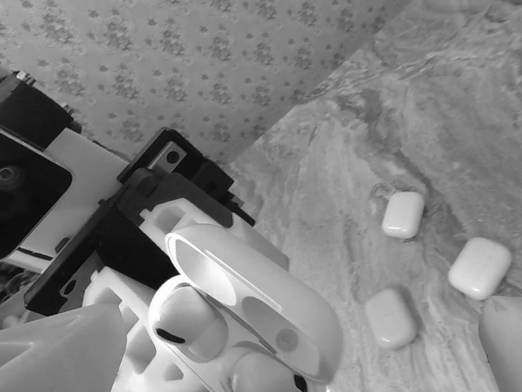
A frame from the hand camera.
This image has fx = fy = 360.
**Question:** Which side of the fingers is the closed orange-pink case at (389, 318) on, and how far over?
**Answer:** right: 9.1 centimetres

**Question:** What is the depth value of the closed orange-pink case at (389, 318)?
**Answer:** ~36.8 centimetres

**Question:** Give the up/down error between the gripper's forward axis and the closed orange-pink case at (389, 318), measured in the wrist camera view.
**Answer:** down: 21.6 centimetres

